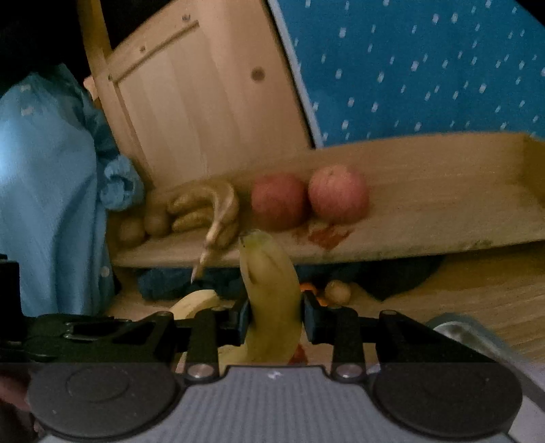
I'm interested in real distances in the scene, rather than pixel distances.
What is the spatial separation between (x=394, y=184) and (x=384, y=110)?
0.297ft

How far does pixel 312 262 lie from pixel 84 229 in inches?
14.61

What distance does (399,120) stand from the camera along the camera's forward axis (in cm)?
25.2

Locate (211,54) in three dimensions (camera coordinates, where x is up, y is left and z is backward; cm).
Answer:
(23.4, 8.3, -25.7)

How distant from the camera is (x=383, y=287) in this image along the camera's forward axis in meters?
0.239

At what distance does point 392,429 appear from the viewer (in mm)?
34

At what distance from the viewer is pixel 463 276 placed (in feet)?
0.724

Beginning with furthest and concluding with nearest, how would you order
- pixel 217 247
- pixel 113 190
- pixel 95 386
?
pixel 113 190, pixel 217 247, pixel 95 386

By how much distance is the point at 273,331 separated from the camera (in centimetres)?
12.3

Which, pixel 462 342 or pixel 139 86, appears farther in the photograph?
pixel 139 86

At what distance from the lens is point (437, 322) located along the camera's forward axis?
0.181 metres

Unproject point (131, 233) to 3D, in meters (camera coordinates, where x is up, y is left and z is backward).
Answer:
(0.003, 0.246, -0.384)

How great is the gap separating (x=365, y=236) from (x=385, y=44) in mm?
216

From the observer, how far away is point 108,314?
0.362m

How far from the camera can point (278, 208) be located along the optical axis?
0.266 meters

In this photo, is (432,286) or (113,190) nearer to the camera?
(432,286)

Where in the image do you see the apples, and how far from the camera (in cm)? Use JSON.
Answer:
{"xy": [339, 195], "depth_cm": 23.8}

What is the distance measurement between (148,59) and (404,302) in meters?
0.473
